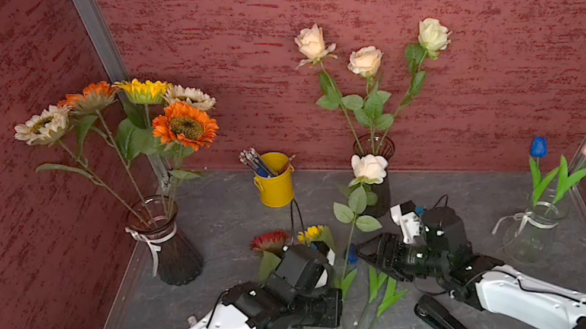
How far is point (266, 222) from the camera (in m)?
1.127
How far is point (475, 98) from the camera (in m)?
1.080
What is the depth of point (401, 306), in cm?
97.4
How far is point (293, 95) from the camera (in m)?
1.071
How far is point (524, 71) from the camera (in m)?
1.020
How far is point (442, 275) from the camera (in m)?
0.704
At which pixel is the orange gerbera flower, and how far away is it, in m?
(96, 96), 0.746 m
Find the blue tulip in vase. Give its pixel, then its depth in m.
(538, 144), 0.882 m
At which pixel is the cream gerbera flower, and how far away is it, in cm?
(177, 93), 79.8 cm
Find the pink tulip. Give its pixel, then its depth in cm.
(568, 178), 92.0 cm
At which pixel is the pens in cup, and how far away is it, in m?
(249, 156), 1.024 m
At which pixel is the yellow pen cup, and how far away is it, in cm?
(277, 191), 110.8 cm
